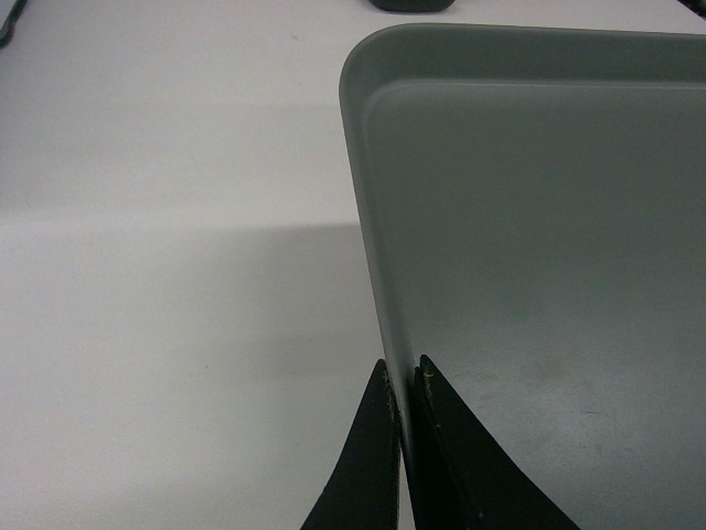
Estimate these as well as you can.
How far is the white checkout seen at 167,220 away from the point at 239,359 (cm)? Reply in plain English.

The distance from the white checkout seen at 167,220 to the point at 239,359 is 9.5cm.

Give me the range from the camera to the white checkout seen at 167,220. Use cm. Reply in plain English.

The camera's distance to the white checkout seen at 167,220 comes out to 24.2cm.

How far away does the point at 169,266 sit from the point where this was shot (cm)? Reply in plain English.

The picture puts the point at 169,266 at a depth of 22.4cm.

